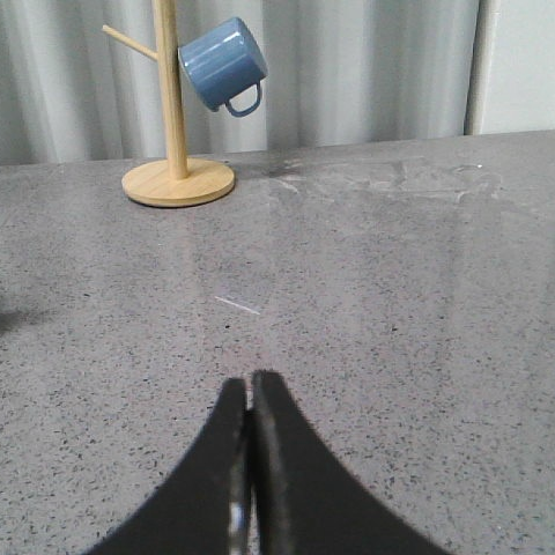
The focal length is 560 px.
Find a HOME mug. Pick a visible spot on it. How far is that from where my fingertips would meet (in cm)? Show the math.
Where the fingertips would meet: pixel (258, 419), depth ≈ 11.7 cm
HOME mug: pixel (223, 64), depth ≈ 54.9 cm
Forward = object depth - fingertip depth = 54.9 - 11.7 = 43.2 cm
Right of the fingertips ≈ -3.1 cm
Down from the fingertips ≈ -22.6 cm
Straight-line distance = sqrt(forward^2 + right^2 + down^2) = sqrt(43.2^2 + (-3.1)^2 + (-22.6)^2) = 48.9 cm
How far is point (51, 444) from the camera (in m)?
0.299
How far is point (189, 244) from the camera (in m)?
0.510
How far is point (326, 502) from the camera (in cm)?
7.1
